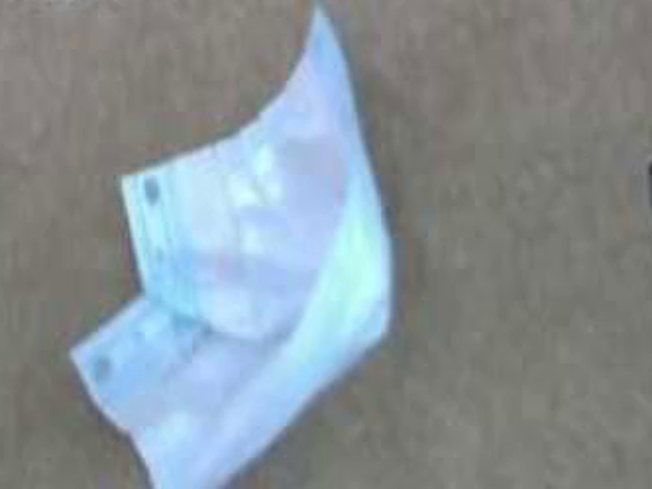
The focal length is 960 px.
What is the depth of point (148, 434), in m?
0.30
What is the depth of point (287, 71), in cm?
33.8
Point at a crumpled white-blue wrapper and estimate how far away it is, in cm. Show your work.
Pixel: (254, 273)
Endpoints: (149, 167), (337, 380)
Apparent size = √((337 - 149)² + (380 - 167)²) = 284 px
Physical size ≈ 8.9 cm
Depth = focal length · physical size / apparent size = 960 · 8.9 / 284 = 30.1 cm
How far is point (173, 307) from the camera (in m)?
0.33
